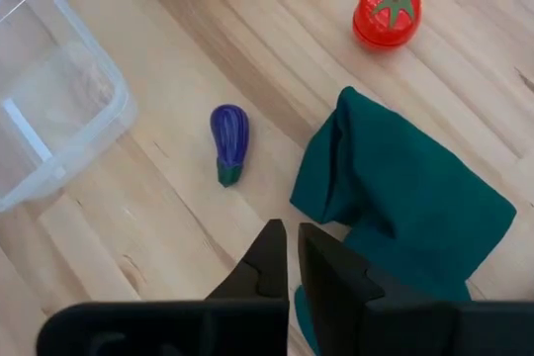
Best lateral move for the gripper to clear the dark green cloth at (384, 183): left.
the on-screen vertical direction for getting the red tomato at (387, 19) to the dark green cloth at (384, 183) is down
Best lateral move for the gripper to line up with the red tomato at (387, 19): right.
